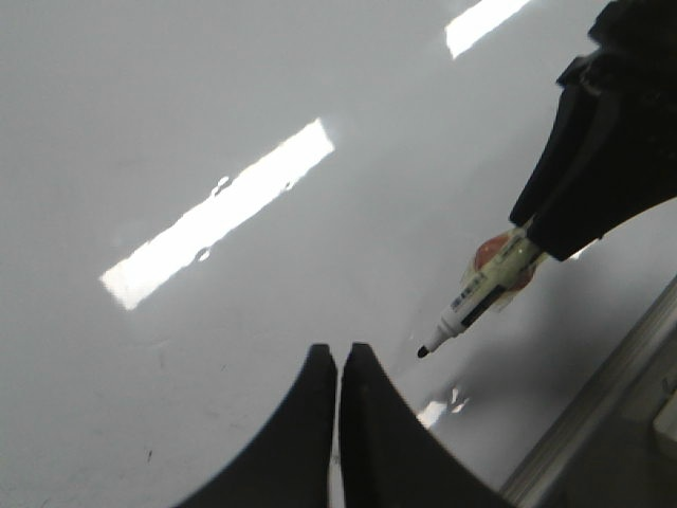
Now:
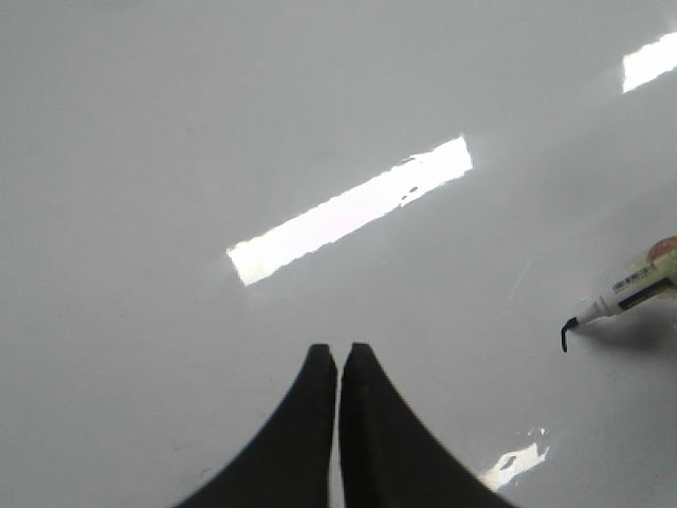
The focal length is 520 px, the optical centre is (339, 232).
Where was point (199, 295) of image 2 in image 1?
[7, 335]
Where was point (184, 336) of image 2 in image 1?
out of view
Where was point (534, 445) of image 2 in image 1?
hidden
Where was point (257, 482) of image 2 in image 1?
on the gripper
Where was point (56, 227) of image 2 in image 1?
out of view
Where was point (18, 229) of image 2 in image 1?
out of view
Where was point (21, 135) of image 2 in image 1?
out of view
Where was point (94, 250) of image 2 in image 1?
out of view
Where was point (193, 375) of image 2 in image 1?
[14, 418]
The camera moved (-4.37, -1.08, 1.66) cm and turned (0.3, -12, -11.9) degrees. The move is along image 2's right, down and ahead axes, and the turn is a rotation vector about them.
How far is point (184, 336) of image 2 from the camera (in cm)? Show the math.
Match in image 1: out of view, so can't triangulate
Depth by eye: about 29.0 cm
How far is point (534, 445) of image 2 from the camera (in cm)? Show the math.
Match in image 1: hidden, so can't triangulate
Depth by eye: about 27.3 cm
